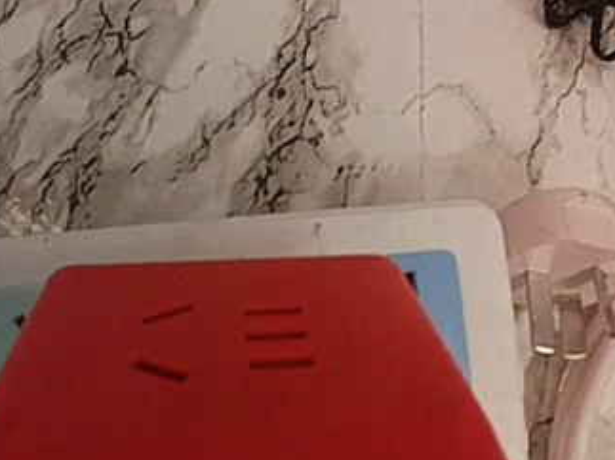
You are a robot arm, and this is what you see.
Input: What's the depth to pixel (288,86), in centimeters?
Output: It's roughly 17.8 centimeters from the lens.
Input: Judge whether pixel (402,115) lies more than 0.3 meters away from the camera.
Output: No
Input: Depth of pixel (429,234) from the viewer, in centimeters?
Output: It's roughly 13.8 centimeters from the lens.
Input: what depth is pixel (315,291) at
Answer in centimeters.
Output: 9.4 centimeters from the camera.
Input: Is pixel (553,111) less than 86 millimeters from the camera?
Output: No
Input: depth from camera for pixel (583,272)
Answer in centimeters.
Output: I'd estimate 16.7 centimeters.
